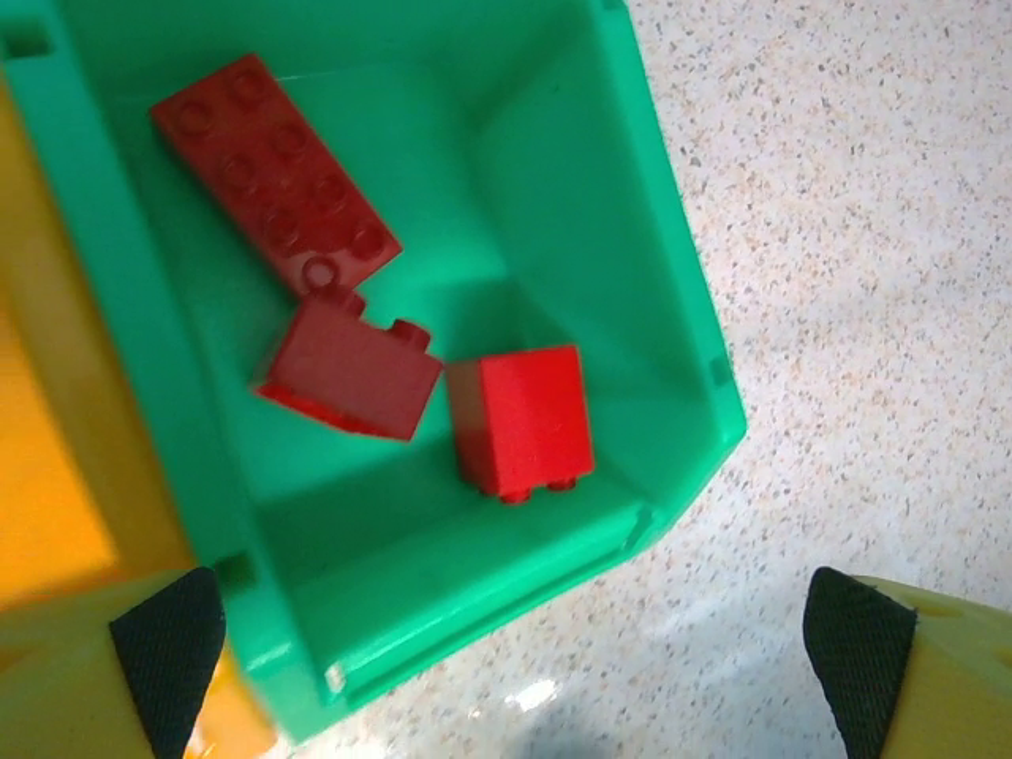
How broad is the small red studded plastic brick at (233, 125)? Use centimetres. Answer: 3.1 centimeters
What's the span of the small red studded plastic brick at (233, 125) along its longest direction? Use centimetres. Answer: 6.3 centimeters
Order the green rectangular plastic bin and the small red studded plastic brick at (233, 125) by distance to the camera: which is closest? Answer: the small red studded plastic brick
